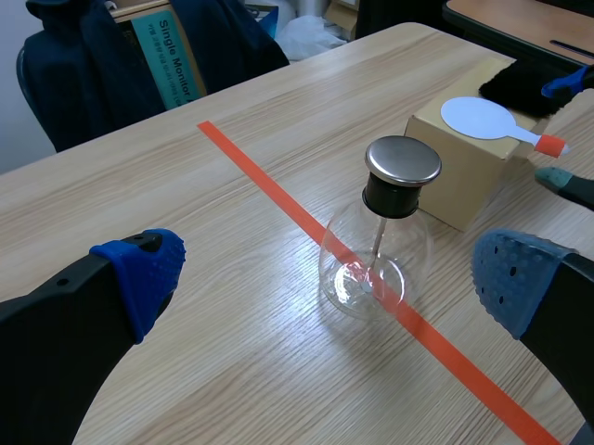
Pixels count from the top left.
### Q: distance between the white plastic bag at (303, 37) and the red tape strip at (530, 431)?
about 231.6 centimetres

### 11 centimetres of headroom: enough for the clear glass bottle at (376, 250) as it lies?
no

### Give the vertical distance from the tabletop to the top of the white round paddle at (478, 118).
about 10.5 centimetres

